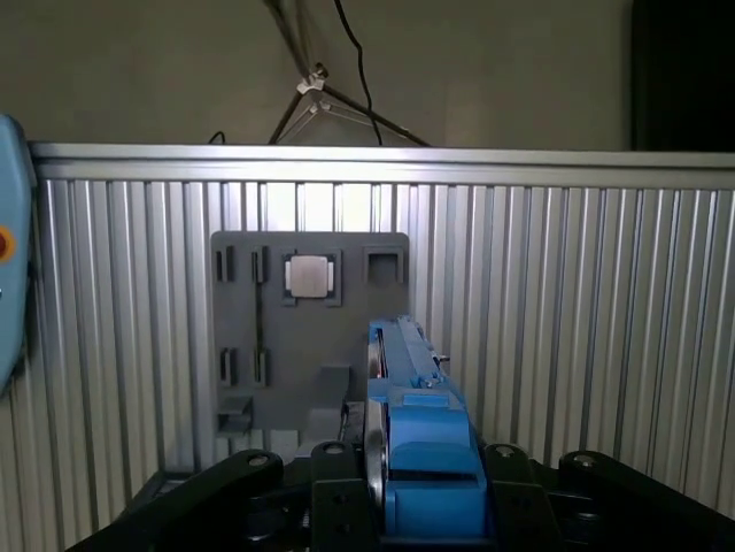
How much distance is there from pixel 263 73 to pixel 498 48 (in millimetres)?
636

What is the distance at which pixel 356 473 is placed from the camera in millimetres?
93

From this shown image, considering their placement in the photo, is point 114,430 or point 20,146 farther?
point 114,430

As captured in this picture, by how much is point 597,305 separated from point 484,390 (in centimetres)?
15.4

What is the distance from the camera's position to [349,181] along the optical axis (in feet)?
1.532

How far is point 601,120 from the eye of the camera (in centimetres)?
122.9

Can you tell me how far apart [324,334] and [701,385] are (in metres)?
0.424

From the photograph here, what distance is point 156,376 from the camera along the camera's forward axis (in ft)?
1.621

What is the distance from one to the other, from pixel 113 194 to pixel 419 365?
44.3 centimetres

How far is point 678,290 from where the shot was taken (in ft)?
1.591

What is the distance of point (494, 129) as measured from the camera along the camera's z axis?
1.220 m

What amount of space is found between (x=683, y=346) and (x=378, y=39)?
3.433ft

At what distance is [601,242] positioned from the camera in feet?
1.572

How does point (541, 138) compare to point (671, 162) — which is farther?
point (541, 138)

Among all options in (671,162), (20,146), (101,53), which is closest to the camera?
(20,146)

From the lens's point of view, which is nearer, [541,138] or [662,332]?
[662,332]

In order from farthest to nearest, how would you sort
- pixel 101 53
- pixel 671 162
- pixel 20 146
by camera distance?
pixel 101 53
pixel 671 162
pixel 20 146

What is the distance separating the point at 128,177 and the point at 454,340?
0.383 metres

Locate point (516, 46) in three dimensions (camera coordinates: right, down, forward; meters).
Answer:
(0.395, -0.625, 1.204)

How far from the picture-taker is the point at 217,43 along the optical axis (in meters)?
1.187

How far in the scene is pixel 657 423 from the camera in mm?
503

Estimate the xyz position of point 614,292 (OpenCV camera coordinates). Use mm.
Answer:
(266, 15, 485)

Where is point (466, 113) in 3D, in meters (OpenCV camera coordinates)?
(0.263, -0.447, 1.215)
